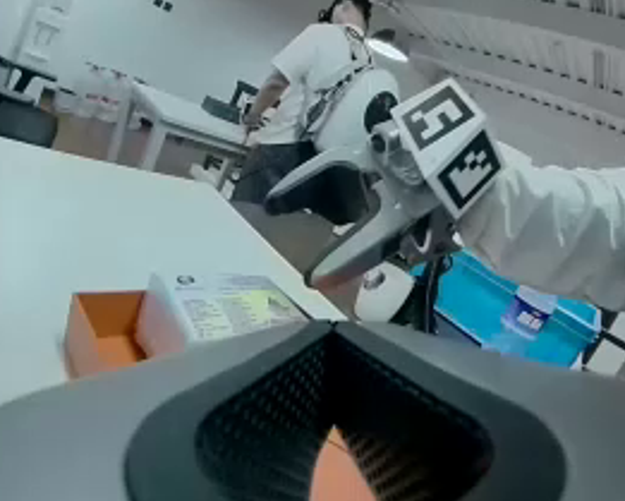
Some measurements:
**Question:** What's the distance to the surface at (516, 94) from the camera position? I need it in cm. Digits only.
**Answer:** 422

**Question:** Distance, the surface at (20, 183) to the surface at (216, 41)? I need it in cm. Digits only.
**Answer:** 372

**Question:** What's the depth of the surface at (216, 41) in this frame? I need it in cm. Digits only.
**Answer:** 340

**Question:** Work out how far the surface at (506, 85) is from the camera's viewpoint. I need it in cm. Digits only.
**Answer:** 406

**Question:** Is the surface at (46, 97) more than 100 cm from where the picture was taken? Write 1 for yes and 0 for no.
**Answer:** 1

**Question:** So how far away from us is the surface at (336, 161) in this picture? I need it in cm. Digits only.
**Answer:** 33

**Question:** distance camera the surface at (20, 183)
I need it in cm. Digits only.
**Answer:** 43

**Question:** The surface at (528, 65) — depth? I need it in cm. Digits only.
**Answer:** 377

